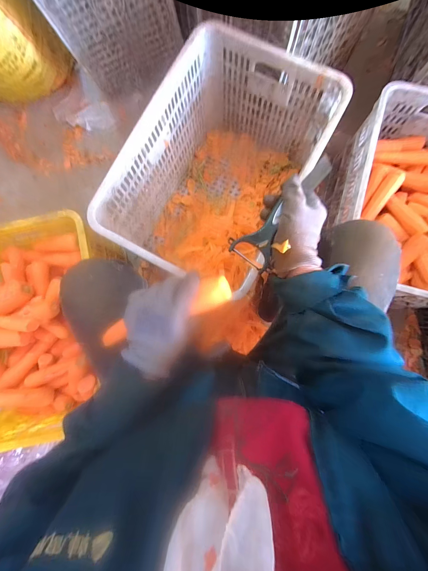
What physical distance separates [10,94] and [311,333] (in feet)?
4.481

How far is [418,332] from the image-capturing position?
0.785m

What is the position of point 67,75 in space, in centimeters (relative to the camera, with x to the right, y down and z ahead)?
(-61.1, -87.9, 98.0)

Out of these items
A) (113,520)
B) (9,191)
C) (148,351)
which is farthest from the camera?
(9,191)

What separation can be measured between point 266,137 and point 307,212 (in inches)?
28.63

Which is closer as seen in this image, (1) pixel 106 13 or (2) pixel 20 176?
(1) pixel 106 13

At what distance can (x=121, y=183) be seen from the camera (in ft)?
1.984

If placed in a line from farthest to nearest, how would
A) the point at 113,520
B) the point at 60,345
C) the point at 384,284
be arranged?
the point at 60,345
the point at 384,284
the point at 113,520

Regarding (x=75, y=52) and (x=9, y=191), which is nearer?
(x=75, y=52)

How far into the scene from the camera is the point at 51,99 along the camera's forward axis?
0.969 metres

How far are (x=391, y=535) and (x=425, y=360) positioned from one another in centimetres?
85.6

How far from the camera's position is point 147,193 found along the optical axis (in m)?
0.748

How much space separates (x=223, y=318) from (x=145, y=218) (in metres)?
0.438

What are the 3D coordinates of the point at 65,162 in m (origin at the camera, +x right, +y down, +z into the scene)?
(-0.602, -0.498, 0.953)

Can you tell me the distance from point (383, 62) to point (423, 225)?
0.879 m

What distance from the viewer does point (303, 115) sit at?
2.349 feet

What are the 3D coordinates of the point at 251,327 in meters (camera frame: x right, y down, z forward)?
(0.122, 0.136, 0.753)

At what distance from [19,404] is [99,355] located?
1.393 ft

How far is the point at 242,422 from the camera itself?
0.248 m

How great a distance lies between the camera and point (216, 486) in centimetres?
16.5

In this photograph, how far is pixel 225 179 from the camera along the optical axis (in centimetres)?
89.6

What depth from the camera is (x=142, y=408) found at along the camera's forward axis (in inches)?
11.04

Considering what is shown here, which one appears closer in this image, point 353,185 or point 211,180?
point 353,185
